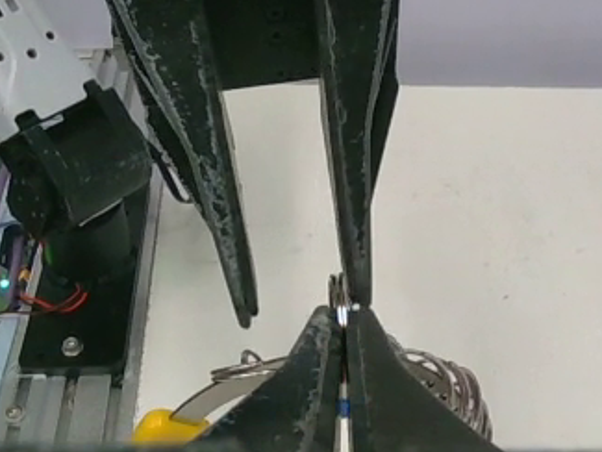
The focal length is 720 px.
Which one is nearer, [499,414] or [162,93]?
[162,93]

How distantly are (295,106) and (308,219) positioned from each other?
6.42 inches

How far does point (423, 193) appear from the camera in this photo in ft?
2.08

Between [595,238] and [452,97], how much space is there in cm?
22.4

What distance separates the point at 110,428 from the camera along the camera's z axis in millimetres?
468

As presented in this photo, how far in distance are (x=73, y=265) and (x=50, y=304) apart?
3.3 centimetres

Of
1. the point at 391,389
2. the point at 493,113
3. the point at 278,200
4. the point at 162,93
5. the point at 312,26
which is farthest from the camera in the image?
the point at 493,113

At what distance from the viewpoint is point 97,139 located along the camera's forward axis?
1.518ft

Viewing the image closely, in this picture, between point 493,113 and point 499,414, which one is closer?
point 499,414

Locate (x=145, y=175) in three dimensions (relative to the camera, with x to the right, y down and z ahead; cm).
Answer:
(-10.4, -3.4, 49.3)

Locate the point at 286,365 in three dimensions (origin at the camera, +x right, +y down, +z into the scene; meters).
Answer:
(-0.002, 0.021, 0.108)

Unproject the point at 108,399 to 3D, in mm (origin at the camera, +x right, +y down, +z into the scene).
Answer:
(-126, 114, 483)

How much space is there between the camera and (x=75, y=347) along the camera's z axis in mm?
500

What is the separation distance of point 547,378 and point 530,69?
1.447 feet

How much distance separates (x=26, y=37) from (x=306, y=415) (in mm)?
415

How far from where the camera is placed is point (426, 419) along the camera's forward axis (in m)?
0.09

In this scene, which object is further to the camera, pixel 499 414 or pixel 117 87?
pixel 117 87

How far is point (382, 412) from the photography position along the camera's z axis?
0.09m

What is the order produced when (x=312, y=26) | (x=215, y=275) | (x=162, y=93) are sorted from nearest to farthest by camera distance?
(x=162, y=93), (x=312, y=26), (x=215, y=275)

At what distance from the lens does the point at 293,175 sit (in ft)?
2.12

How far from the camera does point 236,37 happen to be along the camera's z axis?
19.3cm

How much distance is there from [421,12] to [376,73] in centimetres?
64.3

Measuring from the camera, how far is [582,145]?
693 millimetres
